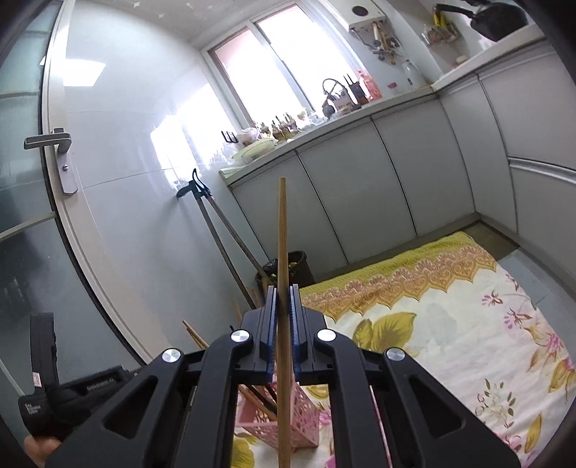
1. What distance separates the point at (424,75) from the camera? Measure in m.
Close to 0.980 meters.
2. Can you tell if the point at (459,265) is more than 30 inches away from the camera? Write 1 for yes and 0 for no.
0
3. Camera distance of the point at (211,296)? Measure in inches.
Its depth is about 29.7 inches.
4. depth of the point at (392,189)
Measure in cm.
It's roughly 96.4 centimeters from the lens.
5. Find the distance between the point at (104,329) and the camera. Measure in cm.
Looks like 29.4 centimeters.
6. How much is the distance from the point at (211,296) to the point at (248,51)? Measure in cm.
Around 199.7 centimeters, point to point.
